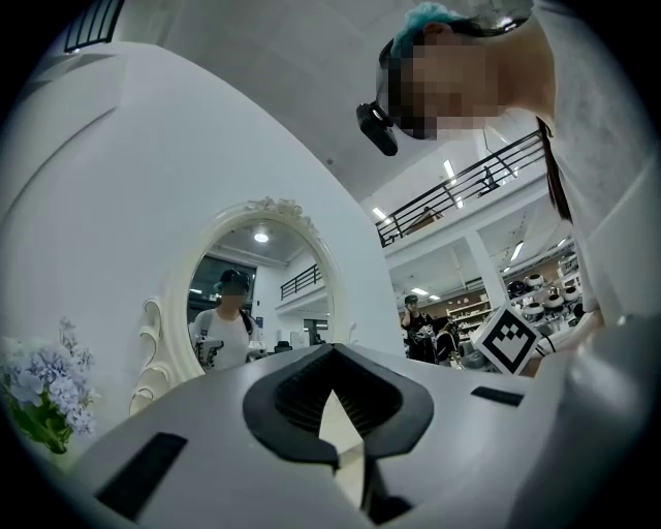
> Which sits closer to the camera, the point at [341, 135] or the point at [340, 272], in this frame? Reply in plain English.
The point at [340, 272] sits closer.
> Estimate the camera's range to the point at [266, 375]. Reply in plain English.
It's about 0.063 meters away.
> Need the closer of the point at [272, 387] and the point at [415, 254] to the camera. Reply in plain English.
It's the point at [272, 387].
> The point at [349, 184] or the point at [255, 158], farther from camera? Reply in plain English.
the point at [349, 184]
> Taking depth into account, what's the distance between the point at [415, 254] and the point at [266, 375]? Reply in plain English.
approx 3.025 meters
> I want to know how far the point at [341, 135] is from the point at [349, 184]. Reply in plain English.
Approximately 1.311 meters.
